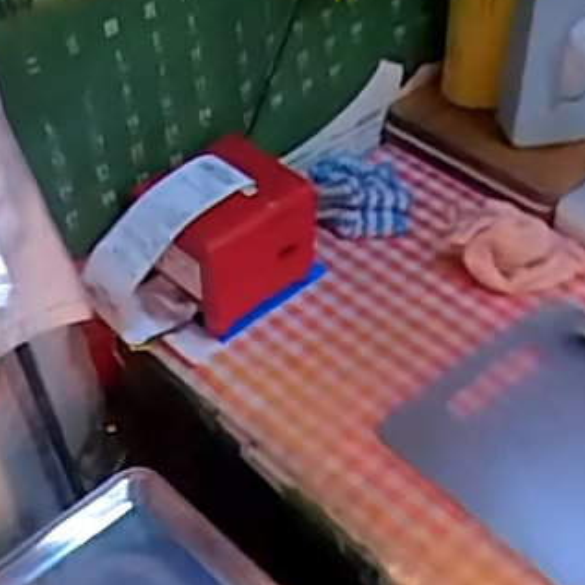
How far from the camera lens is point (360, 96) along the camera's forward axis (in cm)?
106.1

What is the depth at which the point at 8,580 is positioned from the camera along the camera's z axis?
0.789 metres

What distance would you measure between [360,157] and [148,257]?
1.052 ft

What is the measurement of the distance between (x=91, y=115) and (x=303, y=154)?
26.1 cm

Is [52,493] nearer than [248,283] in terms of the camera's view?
No

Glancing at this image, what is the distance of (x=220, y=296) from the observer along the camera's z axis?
0.872 m

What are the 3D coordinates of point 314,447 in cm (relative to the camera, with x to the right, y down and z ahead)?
(1.7, 12.3, 83.0)

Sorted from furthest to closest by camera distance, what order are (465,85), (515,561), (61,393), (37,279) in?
(465,85) → (61,393) → (515,561) → (37,279)

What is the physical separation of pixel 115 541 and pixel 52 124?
33.8 centimetres

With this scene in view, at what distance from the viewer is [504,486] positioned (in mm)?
807

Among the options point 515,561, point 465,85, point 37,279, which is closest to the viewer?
point 37,279

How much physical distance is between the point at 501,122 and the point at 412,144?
0.307ft

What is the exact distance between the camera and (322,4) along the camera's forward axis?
97.1cm

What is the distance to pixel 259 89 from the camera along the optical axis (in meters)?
0.933

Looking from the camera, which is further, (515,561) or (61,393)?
(61,393)

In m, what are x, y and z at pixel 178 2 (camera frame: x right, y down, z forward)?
(-0.094, -0.238, 0.838)

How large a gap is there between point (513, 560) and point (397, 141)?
1.641 feet

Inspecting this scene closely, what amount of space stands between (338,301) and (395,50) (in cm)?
29.7

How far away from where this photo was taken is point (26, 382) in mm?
929

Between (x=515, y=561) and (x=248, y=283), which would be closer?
(x=515, y=561)

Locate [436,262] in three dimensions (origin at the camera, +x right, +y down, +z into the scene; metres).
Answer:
(0.136, -0.028, 0.990)

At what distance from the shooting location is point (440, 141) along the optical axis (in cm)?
105.2

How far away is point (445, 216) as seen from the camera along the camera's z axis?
3.398ft
